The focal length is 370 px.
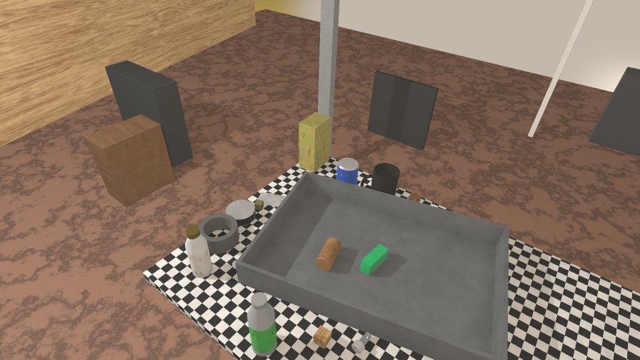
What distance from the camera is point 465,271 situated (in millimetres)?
956

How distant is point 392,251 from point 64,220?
2.185 m

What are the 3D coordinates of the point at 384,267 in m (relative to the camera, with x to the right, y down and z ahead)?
(0.169, 0.228, 0.959)

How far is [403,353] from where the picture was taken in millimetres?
784

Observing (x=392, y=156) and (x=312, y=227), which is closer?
(x=312, y=227)

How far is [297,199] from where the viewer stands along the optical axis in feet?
3.711

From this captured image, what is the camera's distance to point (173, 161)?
2710mm

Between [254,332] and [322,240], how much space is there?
36.3 cm

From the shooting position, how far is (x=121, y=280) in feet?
6.368

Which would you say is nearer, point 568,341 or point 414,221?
point 568,341

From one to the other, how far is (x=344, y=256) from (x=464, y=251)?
0.332 meters

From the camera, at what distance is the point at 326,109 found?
7.952 feet

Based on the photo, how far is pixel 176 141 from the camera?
2660 mm

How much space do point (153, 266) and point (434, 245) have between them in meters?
0.751

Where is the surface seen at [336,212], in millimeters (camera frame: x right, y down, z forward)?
(51, 99, 1119)

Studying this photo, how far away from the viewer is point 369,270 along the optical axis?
922mm

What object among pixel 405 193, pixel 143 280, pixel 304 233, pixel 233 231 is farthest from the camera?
pixel 143 280
